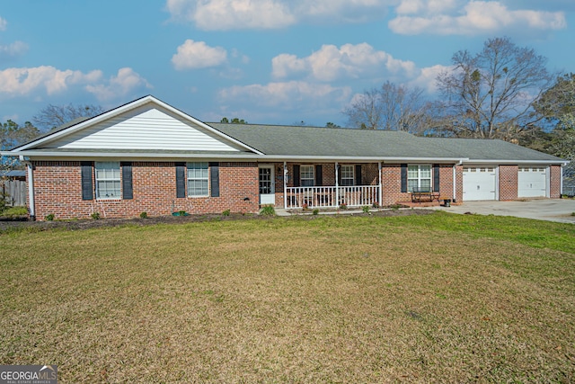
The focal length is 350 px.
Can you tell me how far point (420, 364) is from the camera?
309cm

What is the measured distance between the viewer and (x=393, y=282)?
5332mm

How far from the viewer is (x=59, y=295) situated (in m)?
4.91

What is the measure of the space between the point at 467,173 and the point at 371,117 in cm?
2715

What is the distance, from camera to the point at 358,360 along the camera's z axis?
125 inches

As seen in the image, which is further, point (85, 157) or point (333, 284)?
point (85, 157)

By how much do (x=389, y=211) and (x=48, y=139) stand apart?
43.7ft

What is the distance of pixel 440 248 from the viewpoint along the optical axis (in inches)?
309

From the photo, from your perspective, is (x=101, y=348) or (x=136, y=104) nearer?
(x=101, y=348)

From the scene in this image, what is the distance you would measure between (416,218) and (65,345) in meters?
11.8

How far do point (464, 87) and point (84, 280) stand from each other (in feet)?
150

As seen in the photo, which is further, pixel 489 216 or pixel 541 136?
pixel 541 136

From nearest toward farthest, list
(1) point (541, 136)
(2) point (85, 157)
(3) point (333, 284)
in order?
(3) point (333, 284)
(2) point (85, 157)
(1) point (541, 136)

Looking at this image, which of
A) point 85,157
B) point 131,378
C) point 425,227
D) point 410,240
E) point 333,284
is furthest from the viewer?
point 85,157

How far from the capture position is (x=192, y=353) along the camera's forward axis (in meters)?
3.29

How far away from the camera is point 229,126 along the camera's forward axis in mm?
19625

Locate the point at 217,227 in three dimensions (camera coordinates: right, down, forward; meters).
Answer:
(-2.28, 1.14, 11.56)

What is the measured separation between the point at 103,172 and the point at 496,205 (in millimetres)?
18517

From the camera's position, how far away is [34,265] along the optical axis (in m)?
6.56

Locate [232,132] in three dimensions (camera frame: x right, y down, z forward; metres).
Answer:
(-2.91, -3.12, 18.62)

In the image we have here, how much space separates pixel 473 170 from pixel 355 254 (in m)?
16.9

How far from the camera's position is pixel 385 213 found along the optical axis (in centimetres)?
1436

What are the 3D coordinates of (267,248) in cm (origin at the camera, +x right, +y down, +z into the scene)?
(-46, 128, 801)
